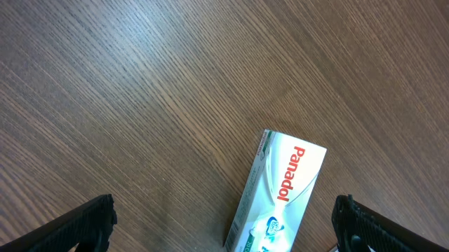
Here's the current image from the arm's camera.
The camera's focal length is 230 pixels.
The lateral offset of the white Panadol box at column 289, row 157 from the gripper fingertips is five centimetres right.
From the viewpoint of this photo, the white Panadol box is nineteen centimetres away.
